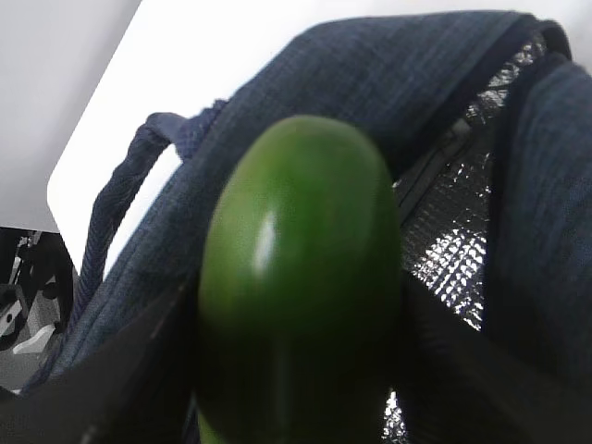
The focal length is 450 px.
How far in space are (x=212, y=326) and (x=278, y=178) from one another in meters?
0.034

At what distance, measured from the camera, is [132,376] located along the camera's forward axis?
7.3 centimetres

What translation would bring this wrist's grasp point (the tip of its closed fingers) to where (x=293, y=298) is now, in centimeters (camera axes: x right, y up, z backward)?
(0.0, 0.8, 3.6)

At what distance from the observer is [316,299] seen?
0.085 m

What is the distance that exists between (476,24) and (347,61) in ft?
0.095

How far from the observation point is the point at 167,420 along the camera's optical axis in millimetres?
89

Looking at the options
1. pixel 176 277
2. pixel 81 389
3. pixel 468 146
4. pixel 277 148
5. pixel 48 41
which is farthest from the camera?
pixel 48 41

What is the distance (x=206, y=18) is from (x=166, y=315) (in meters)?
0.435

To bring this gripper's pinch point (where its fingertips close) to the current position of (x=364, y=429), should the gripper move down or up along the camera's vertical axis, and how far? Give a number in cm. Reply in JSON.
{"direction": "down", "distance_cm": 2.3}

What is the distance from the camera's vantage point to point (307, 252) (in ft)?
0.277

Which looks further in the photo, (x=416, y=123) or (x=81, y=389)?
(x=416, y=123)

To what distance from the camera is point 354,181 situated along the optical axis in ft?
0.289

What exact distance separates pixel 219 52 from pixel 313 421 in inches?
16.10

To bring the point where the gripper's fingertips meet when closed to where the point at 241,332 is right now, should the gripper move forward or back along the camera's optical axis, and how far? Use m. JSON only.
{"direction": "back", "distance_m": 0.033}

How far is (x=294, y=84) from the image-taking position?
0.362 feet

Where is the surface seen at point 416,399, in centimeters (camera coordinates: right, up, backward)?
(2.5, -4.0, -9.5)

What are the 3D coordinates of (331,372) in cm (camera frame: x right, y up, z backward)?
(0.7, -3.3, -9.0)

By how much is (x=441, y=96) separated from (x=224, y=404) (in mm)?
81

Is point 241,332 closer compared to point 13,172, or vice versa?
point 241,332

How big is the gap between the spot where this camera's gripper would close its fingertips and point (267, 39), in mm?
331

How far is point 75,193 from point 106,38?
197mm

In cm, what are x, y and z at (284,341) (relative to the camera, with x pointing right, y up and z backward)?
(-0.3, -2.6, -8.7)

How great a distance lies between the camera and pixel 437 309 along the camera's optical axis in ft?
0.313

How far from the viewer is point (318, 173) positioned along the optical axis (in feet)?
0.285

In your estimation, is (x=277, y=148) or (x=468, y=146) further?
(x=468, y=146)

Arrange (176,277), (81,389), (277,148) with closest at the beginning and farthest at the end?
(81,389), (277,148), (176,277)

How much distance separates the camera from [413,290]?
0.340 feet
